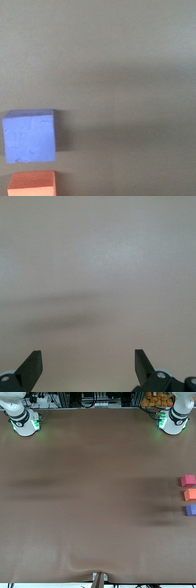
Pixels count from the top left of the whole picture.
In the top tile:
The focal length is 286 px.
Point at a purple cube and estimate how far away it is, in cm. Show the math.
Position in the image: (28, 136)
Edges: (4, 137), (55, 135)
Size in the image = √((55 - 4)² + (137 - 135)²) = 51 px
True size ≈ 6.4 cm
Depth = focal length × true size / size in the image = 286 × 6.4 / 51 = 35.9 cm
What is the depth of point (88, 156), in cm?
42.1
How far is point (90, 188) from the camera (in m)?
0.430
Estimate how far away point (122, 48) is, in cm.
39.4
